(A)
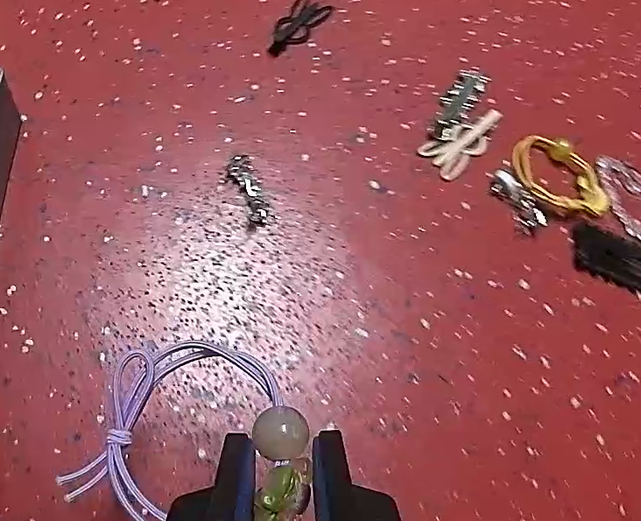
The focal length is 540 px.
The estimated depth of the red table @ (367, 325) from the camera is 8.6 inches.
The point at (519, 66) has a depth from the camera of 12.2 inches.
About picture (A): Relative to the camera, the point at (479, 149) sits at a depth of 10.6 inches.
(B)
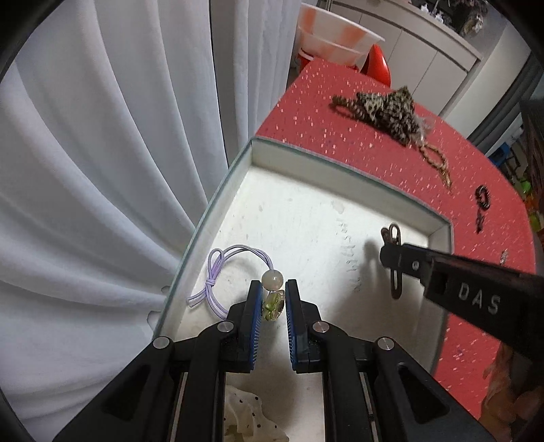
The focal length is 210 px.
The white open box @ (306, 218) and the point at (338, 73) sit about 12.6 inches from each other.
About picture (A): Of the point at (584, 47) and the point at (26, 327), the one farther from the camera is the point at (584, 47).
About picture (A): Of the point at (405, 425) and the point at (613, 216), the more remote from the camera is the point at (613, 216).
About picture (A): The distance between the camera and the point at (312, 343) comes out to 8.2 inches.
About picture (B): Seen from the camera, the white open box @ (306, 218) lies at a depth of 6.8 inches.
